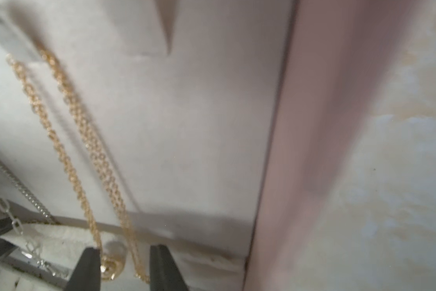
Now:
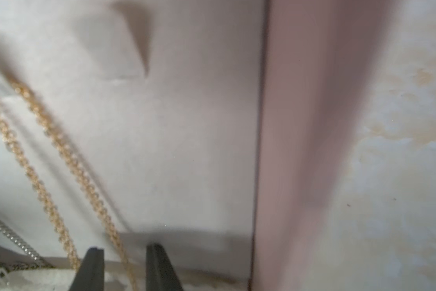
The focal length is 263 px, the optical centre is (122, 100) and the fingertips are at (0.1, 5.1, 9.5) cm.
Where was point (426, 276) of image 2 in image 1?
[398, 237]
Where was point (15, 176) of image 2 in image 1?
[34, 138]
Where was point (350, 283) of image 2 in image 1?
[329, 244]
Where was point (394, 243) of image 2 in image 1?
[371, 207]
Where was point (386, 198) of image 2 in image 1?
[367, 168]
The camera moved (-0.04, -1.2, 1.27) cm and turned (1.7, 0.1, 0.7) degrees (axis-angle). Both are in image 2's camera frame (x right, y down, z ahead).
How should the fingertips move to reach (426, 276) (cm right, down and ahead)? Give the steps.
Match in image 1: (398, 237)
Lens distortion: small
With the camera's turn undone = (398, 237) rotated by (-1.7, -0.1, -0.7) degrees = (403, 243)
Parallax in y = 243 - 276 = -33 px
Pixels from centre = 243 - 100 = 143 px
Depth = (focal length * move down - pixels from centre * move ahead) / parallax = (263 * (-1.2) - 143 * 1.27) / (-33) = (-315.6 - 181.61) / (-33) = -497.21 / (-33) = 15.1 cm
Right of the camera: about 17.6 cm
Down from the camera: about 9.4 cm
From the fingertips = (right, down, depth) - fingertips = (17.6, 9.4, 15.1) - (0.1, 5.1, 9.5) = (17.5, 4.3, 5.6) cm
Between the fingers? no
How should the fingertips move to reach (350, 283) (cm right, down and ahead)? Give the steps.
Match in image 1: (329, 244)
Lens distortion: small
With the camera's turn undone = (329, 244) rotated by (-1.7, -0.1, -0.7) degrees = (334, 252)
Parallax in y = 252 - 283 = -31 px
Pixels from centre = 252 - 100 = 152 px
Depth = (focal length * move down - pixels from centre * move ahead) / parallax = (263 * (-1.2) - 152 * 1.27) / (-31) = (-315.6 - 193.04) / (-31) = -508.64 / (-31) = 16.4 cm
Right of the camera: about 14.3 cm
Down from the camera: about 10.6 cm
From the fingertips = (right, down, depth) - fingertips = (14.3, 10.6, 16.4) - (0.1, 5.1, 9.5) = (14.2, 5.5, 6.9) cm
Between the fingers? no
